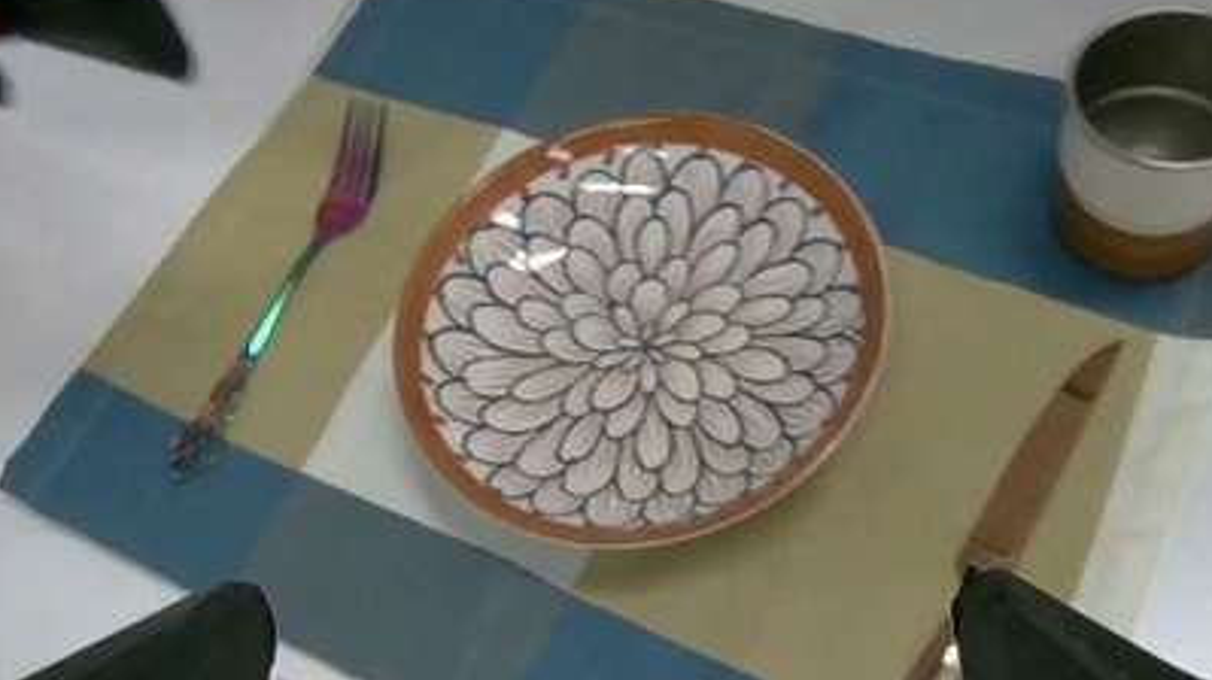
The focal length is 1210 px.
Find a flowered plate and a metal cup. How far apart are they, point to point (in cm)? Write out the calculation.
Flowered plate: at (642, 317), depth: about 51.7 cm
Metal cup: at (1177, 92), depth: about 47.5 cm
Difference in the image plane: about 23.0 cm
Depth difference = 51.7 - 47.5 = 4.2 cm
Total distance = sqrt(difference in the image plane^2 + depth difference^2) = sqrt(23.0^2 + 4.2^2) = 23.4 cm
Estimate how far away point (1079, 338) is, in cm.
48.3
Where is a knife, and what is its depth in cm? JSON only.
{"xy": [1000, 532], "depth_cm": 45.2}
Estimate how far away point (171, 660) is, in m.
0.120
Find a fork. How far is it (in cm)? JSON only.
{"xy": [198, 447], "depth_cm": 53.2}
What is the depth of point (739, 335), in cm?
50.5
